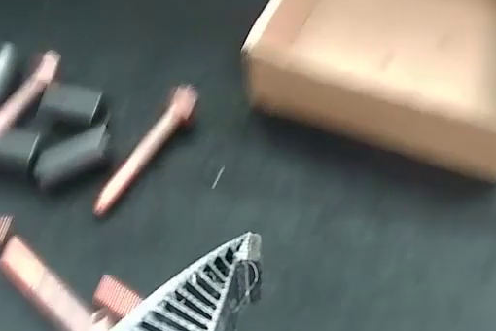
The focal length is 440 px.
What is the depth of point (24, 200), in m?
0.251
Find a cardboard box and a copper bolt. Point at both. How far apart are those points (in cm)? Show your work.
Cardboard box: pixel (418, 52), depth ≈ 30.3 cm
Copper bolt: pixel (180, 107), depth ≈ 26.3 cm
Gap in the image plane ≈ 16.1 cm
Depth gap = 30.3 - 26.3 = 4.0 cm
Distance = sqrt(gap in the image plane^2 + depth gap^2) = sqrt(16.1^2 + 4.0^2) = 16.6 cm
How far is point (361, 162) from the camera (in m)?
0.256
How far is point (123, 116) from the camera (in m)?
0.286
